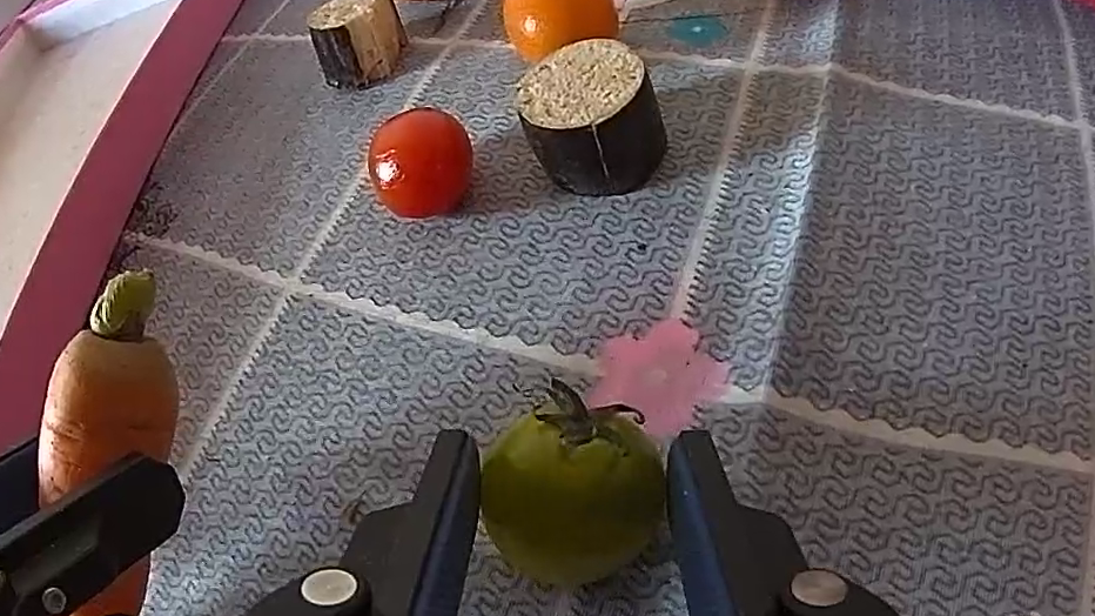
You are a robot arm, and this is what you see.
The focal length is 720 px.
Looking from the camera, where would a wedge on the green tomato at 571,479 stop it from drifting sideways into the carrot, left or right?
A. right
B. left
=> B
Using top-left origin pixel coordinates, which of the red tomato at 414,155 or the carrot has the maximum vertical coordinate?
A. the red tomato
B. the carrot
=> B
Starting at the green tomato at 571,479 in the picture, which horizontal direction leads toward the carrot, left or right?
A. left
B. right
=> A
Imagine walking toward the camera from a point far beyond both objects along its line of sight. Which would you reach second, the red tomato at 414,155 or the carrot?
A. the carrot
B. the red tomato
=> A
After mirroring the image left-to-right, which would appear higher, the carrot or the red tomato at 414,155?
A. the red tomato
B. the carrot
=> A
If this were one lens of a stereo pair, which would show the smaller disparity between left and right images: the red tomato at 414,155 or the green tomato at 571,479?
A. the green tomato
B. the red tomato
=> B
